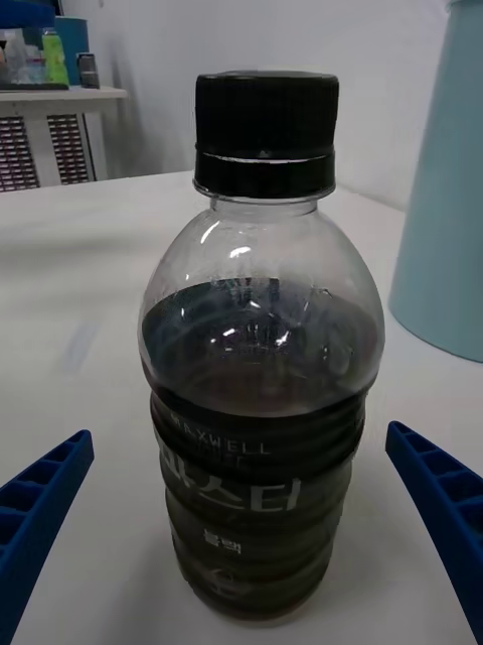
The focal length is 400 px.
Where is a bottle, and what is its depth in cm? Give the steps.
Pixel: (54, 54)
Edge pixels: (45, 58), (63, 56)
Span in pixels = sqrt((63 - 45)**2 + (58 - 56)**2) = 18 px
Real span ~ 6.0 cm
Distance = focal length * real span / span in pixels = 400 * 6.0 / 18 = 133.3 cm
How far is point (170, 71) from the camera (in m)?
1.243
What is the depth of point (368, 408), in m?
0.253
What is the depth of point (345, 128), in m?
0.665
